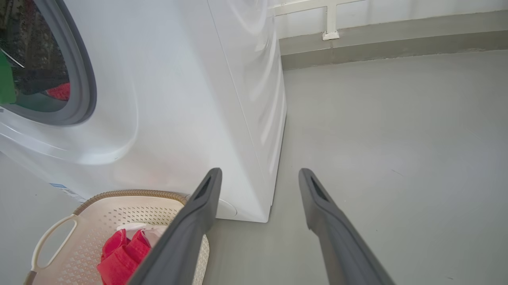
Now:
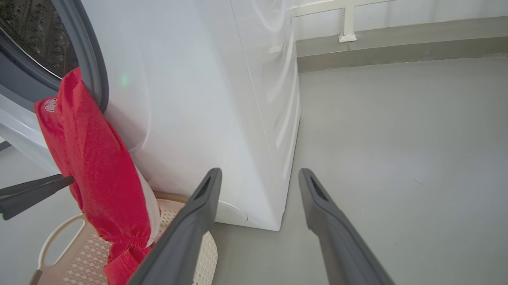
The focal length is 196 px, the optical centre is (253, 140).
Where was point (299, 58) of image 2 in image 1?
[283, 56]
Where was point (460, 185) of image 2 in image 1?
[433, 173]
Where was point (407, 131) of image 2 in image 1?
[386, 124]
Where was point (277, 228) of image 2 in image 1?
[265, 220]
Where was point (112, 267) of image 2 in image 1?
[106, 265]
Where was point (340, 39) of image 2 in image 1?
[324, 37]
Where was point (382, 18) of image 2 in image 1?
[363, 16]
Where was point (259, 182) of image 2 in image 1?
[245, 176]
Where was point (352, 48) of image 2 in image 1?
[335, 46]
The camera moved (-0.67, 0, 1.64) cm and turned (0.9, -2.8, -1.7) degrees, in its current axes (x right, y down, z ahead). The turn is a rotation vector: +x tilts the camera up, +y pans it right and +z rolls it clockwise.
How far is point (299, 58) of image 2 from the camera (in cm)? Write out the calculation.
In image 1: (283, 56)
Lens distortion: small
With the camera's turn undone = (283, 56) rotated by (-0.9, 2.8, 1.7) degrees = (295, 60)
Shift in x = 295 - 299 = -4 px, too small to triangulate
Depth ≈ 82.0 cm
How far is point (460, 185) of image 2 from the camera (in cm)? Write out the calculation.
In image 1: (433, 173)
Lens distortion: too large to triangulate
Depth ≈ 36.0 cm
